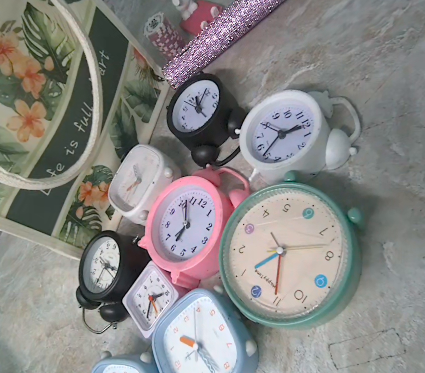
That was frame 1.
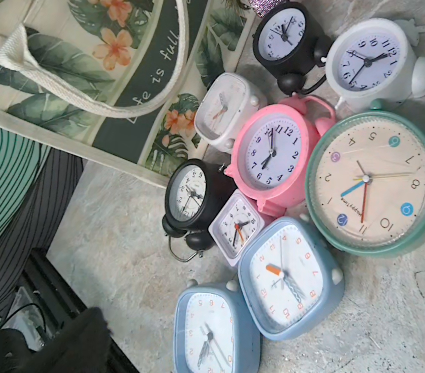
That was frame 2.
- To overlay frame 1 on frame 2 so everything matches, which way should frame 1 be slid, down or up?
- up
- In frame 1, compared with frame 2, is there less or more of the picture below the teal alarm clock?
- less
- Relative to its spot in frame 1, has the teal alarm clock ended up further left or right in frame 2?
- right
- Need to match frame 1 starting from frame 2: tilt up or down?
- up
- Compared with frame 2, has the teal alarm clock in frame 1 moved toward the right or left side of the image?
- left
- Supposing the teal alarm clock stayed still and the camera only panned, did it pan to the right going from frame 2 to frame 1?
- yes
